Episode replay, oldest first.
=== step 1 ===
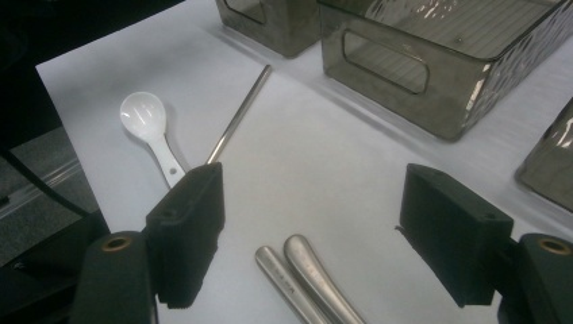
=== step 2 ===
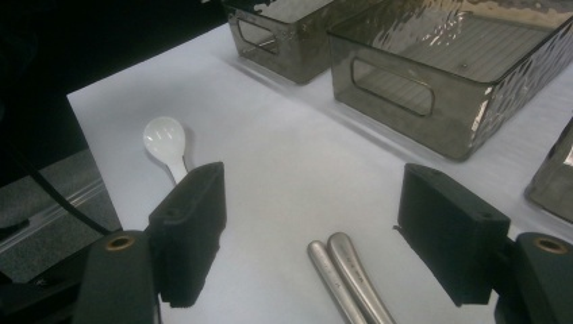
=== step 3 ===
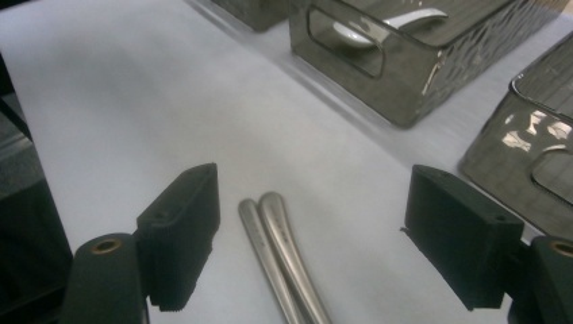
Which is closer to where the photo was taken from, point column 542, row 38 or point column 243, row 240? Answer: Point column 243, row 240.
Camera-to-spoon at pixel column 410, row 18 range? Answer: 29.7 centimeters.
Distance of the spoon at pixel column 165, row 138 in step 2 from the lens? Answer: 31.1 centimeters.
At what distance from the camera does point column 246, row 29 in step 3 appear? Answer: 33.4 centimeters.
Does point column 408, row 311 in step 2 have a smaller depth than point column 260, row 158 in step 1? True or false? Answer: True.
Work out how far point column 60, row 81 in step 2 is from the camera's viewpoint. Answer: 104.2 centimeters.
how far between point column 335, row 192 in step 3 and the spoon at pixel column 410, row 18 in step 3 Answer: 21.0 centimeters.
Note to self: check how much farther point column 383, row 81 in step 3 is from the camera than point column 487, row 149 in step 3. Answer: 3.9 centimeters.
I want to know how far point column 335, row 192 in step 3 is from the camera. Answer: 21.0 centimeters.
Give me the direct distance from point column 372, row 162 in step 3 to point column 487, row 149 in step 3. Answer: 7.3 centimeters.
